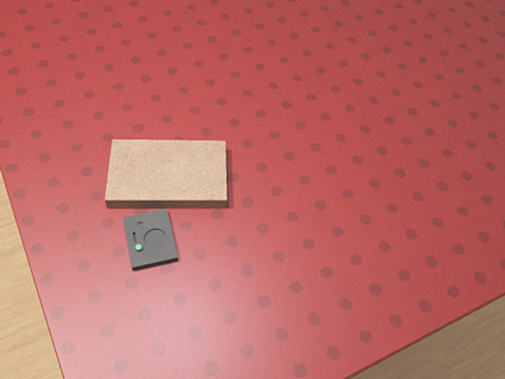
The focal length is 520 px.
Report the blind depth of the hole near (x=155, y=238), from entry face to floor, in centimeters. Approximately 0.4 centimetres
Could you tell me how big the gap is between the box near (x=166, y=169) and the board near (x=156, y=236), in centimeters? Approximately 0.7 centimetres
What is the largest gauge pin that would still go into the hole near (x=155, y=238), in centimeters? Approximately 3.7 centimetres
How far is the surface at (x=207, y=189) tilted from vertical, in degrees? Approximately 90°
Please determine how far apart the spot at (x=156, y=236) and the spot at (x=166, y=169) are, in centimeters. Approximately 12.4 centimetres
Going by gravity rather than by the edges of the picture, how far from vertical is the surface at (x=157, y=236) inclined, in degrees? Approximately 90°
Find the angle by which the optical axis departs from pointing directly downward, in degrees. Approximately 34°
